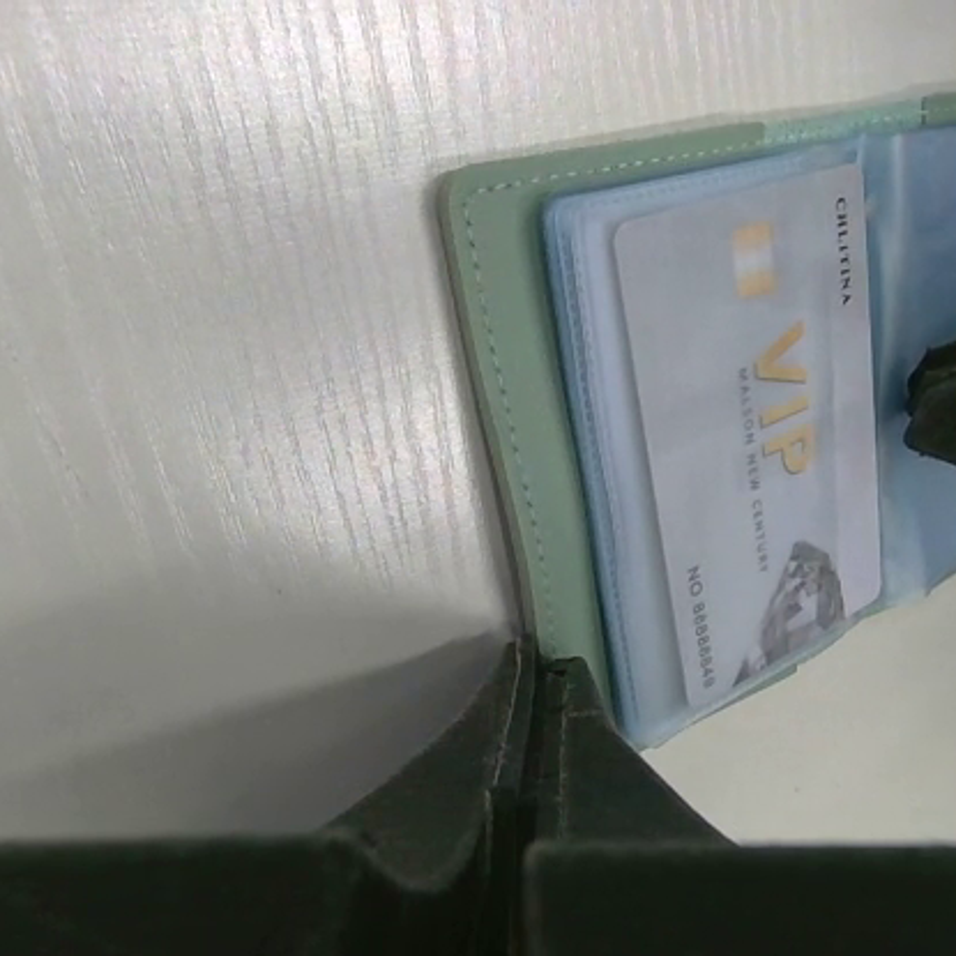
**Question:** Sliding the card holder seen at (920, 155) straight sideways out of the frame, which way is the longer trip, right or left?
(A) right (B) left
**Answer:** (B)

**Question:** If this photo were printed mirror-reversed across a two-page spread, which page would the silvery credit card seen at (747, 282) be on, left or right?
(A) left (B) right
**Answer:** (A)

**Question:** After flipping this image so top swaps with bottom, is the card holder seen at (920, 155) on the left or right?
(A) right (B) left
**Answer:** (A)

